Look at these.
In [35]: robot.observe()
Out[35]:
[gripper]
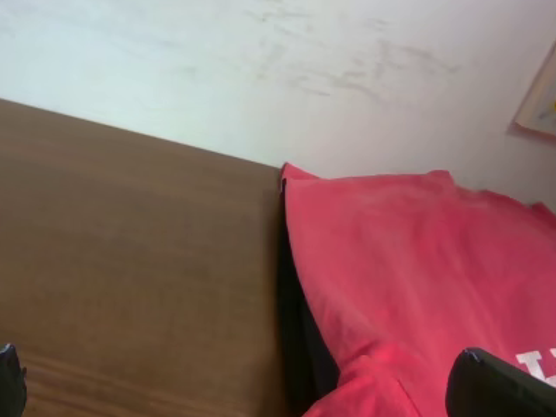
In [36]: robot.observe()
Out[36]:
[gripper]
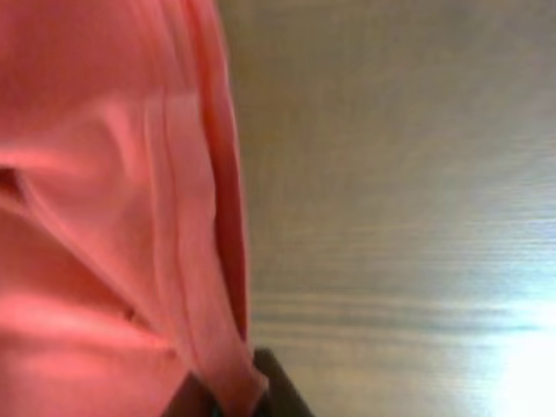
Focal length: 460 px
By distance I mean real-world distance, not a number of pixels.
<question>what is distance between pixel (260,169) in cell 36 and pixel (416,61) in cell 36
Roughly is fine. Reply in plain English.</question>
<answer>As the crow flies, pixel (260,169) in cell 36 to pixel (416,61) in cell 36 is 87 mm.</answer>
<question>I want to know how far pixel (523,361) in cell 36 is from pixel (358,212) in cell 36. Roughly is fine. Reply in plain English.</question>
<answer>The direct distance between pixel (523,361) in cell 36 and pixel (358,212) in cell 36 works out to 109 mm.</answer>
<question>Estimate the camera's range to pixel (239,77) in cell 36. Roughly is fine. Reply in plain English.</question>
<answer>The camera's distance to pixel (239,77) in cell 36 comes out to 220 mm.</answer>
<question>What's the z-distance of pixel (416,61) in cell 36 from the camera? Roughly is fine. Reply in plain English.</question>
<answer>The photo places pixel (416,61) in cell 36 at a depth of 203 mm.</answer>
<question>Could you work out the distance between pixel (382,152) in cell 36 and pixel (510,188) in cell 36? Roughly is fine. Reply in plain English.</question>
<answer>Going straight from pixel (382,152) in cell 36 to pixel (510,188) in cell 36 covers 57 mm.</answer>
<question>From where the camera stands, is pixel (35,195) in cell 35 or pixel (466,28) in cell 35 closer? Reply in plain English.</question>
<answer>Of the two, pixel (35,195) in cell 35 and pixel (466,28) in cell 35, the one nearest the camera is pixel (35,195) in cell 35.</answer>
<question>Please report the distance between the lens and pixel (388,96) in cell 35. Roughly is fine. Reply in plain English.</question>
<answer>The depth of pixel (388,96) in cell 35 is 588 mm.</answer>
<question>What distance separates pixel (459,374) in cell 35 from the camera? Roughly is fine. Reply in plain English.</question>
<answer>The camera sees pixel (459,374) in cell 35 at a depth of 95 mm.</answer>
